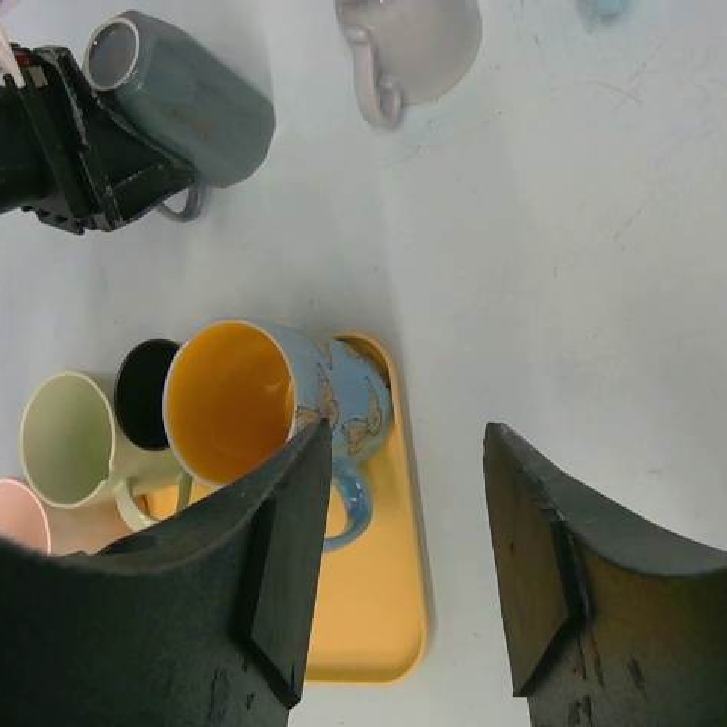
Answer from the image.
Judging by the photo, is the tray at pixel (399, 439) more to the left or more to the right than the grey mug?
(A) right
(B) left
A
Taking the tray at pixel (399, 439) as the starting point, is the grey mug up or down in the frame?
(A) down
(B) up
B
Is the grey mug narrow enough for the robot's fingers, which open to 4.8 in?
(A) No
(B) Yes
B
